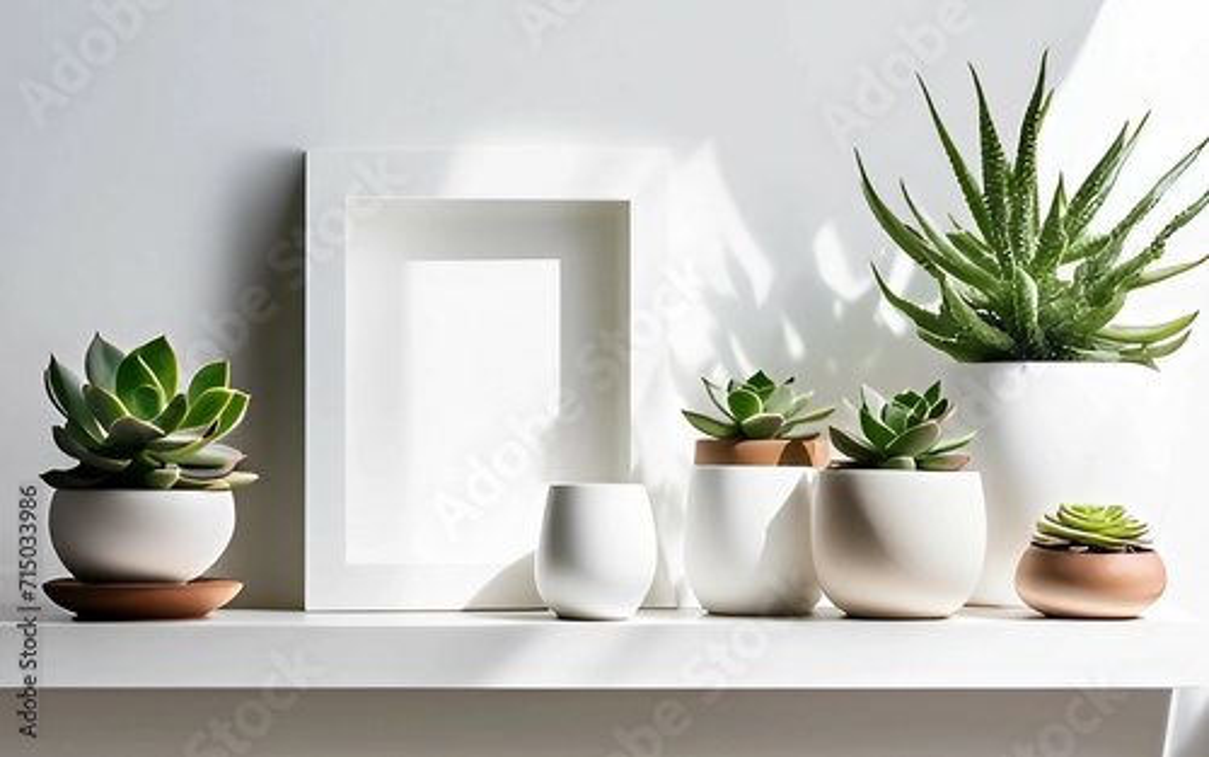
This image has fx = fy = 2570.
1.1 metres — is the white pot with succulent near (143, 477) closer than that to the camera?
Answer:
no
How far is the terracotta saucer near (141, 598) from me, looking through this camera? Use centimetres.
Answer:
153.1 centimetres
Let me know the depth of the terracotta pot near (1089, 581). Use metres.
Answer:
1.540 metres
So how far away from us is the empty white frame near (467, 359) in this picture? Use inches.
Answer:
65.8 inches
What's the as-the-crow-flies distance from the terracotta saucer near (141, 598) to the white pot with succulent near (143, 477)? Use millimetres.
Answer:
72 millimetres
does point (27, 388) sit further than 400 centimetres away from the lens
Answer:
no
